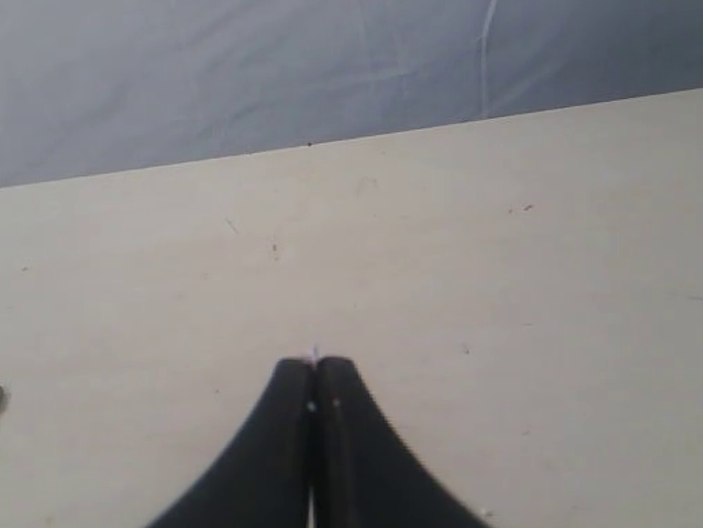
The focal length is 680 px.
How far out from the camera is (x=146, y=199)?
2.089 feet

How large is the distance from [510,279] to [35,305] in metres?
0.352

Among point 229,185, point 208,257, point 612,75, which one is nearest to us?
point 208,257

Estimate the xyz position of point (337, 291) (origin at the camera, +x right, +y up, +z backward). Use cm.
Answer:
(-1.0, -1.9, -47.7)

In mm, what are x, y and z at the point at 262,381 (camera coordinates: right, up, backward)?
(-54, -71, -413)

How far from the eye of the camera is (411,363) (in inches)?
16.13

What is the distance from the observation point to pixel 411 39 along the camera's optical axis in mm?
789

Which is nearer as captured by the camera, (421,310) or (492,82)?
(421,310)

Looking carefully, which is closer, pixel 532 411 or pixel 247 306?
pixel 532 411

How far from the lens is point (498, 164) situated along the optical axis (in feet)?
1.968

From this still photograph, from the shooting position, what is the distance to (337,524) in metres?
0.075

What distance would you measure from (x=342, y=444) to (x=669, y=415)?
0.318 m

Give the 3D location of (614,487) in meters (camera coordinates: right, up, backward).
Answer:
(0.120, -0.102, -0.327)

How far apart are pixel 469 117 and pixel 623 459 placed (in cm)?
56.2

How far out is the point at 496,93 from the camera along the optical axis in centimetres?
81.6

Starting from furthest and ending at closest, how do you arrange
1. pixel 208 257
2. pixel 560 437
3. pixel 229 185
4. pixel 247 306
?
1. pixel 229 185
2. pixel 208 257
3. pixel 247 306
4. pixel 560 437

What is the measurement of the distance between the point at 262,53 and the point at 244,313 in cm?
43.7

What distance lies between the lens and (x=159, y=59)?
2.614 ft

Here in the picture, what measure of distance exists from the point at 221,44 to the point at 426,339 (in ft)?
1.702

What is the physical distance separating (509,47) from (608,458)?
0.571m

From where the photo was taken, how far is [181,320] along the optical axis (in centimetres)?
47.4

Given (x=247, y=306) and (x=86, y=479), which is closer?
(x=86, y=479)

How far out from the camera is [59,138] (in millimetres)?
835
